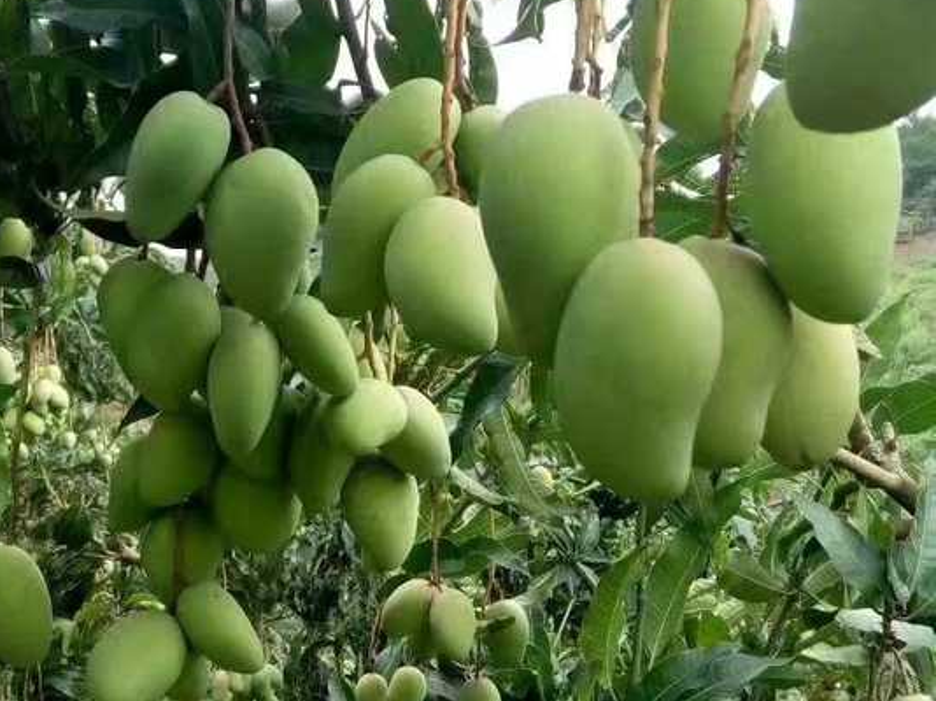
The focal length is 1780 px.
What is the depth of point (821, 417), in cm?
84.0
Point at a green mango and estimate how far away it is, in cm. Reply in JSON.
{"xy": [638, 365], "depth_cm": 74.9}
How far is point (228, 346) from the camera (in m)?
1.094
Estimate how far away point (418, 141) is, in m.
0.975
